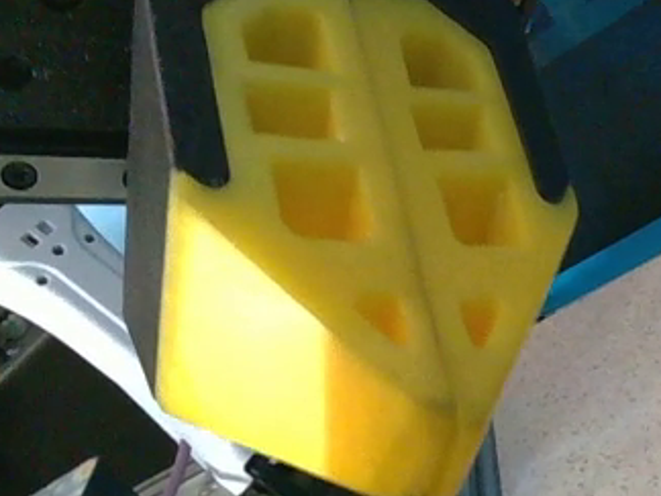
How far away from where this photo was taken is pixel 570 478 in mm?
495

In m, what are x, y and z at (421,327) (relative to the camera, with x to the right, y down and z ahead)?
(0.010, 0.008, 0.083)

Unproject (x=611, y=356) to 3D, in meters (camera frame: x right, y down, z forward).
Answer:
(0.209, 0.080, 0.573)

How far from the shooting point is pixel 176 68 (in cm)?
9.2

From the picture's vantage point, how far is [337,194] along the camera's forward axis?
0.093 meters

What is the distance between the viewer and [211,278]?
85 mm

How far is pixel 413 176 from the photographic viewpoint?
0.311ft

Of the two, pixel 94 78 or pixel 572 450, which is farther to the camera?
pixel 572 450

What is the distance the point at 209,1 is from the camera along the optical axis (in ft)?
0.328

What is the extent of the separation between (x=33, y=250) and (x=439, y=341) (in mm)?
394

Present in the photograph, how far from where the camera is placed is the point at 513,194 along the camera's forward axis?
0.098m

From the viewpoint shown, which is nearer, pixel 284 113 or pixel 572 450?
pixel 284 113

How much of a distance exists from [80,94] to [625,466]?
1.430ft

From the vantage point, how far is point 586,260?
74.1 centimetres

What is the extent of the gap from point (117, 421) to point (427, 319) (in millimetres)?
2360

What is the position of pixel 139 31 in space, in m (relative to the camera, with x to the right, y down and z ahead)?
(-0.022, -0.025, 0.101)

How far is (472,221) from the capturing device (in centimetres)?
10.0

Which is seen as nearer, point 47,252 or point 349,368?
point 349,368

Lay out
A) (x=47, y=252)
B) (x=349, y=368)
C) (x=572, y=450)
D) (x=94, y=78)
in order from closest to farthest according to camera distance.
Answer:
(x=349, y=368) → (x=94, y=78) → (x=47, y=252) → (x=572, y=450)

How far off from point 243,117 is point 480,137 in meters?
0.032

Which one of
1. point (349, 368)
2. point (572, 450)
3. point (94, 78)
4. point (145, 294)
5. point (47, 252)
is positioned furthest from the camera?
point (572, 450)

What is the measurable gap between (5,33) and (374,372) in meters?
0.081
